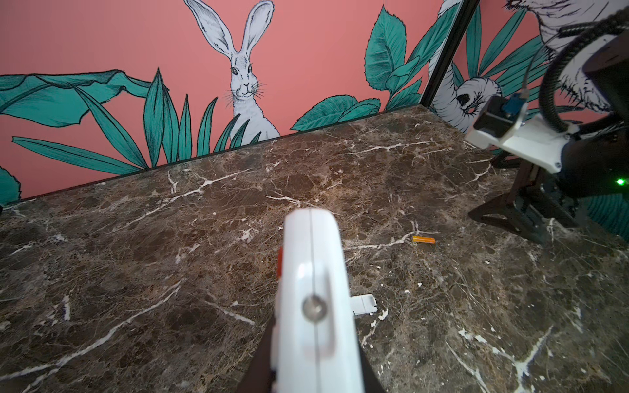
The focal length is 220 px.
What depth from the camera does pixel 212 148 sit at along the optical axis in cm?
58.2

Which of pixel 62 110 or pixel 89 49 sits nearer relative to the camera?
pixel 89 49

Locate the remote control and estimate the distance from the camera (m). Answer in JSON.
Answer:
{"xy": [314, 289], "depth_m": 0.066}

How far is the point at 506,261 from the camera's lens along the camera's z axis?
412 millimetres

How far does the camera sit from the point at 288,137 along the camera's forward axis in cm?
61.6

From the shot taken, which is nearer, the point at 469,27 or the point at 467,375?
the point at 467,375

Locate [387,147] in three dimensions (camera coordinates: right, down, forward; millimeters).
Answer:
(224, -111, 620)

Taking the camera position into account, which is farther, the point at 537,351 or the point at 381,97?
the point at 381,97

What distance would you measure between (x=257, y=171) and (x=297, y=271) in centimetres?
47.3

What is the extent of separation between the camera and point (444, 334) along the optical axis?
329mm

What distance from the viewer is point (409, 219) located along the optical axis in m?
0.46

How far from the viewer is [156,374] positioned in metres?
0.28

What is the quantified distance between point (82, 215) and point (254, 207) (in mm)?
318

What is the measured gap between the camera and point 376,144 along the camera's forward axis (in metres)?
0.62

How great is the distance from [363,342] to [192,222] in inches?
13.90

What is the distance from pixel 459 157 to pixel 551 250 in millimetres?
267

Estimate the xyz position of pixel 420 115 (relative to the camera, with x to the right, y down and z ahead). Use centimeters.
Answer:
(38.1, -23.4, 74.4)

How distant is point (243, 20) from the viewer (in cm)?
44.2
